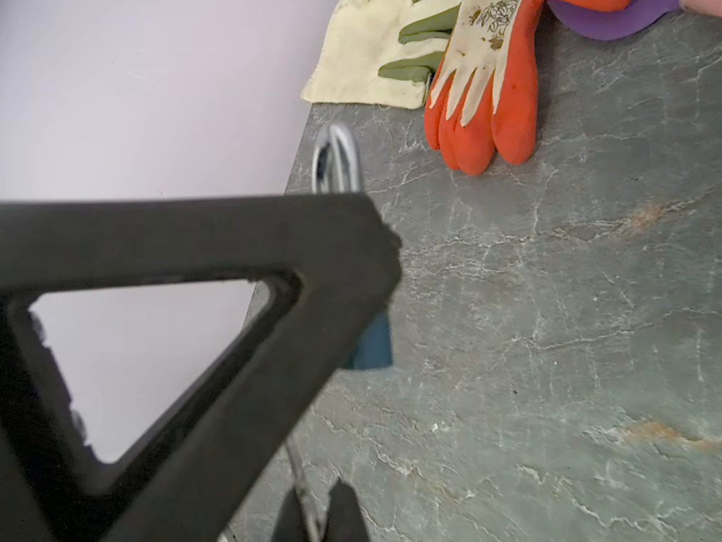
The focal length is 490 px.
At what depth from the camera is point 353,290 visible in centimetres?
7.5

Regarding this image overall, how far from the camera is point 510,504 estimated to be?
0.289 m

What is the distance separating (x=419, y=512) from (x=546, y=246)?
0.590ft

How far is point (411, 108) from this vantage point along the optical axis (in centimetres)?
43.7

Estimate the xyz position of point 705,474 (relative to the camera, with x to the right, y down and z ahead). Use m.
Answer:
(0.145, 0.080, 0.228)

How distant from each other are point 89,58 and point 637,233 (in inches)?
21.13

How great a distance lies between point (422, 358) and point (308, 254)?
0.992 ft

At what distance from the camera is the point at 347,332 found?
74 mm

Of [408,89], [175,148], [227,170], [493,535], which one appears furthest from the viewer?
[227,170]

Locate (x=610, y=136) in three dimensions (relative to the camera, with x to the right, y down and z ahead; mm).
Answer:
(144, -74, 295)

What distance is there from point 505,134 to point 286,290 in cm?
29.2

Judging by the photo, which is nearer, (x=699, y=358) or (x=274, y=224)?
(x=274, y=224)

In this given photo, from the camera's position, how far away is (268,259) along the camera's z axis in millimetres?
69

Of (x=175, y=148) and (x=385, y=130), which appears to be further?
(x=175, y=148)

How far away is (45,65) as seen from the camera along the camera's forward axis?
18.68 inches

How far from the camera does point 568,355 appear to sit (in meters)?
0.284

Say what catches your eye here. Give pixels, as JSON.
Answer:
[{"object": "thin silver key", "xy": [299, 470]}]

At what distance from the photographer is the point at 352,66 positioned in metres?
0.529
